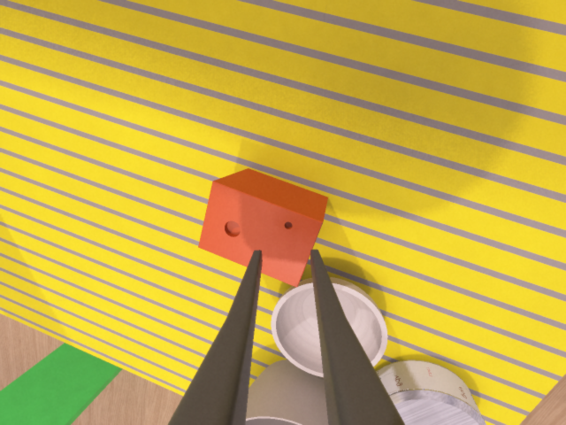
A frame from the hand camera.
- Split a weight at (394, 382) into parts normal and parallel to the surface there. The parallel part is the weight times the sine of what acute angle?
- Approximately 90 degrees.
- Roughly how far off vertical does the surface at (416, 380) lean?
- Approximately 0 degrees.
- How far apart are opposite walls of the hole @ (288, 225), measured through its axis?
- Approximately 0.5 cm.
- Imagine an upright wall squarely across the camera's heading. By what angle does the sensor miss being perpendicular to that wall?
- Approximately 21 degrees.
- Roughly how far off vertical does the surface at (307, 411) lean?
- Approximately 4 degrees.
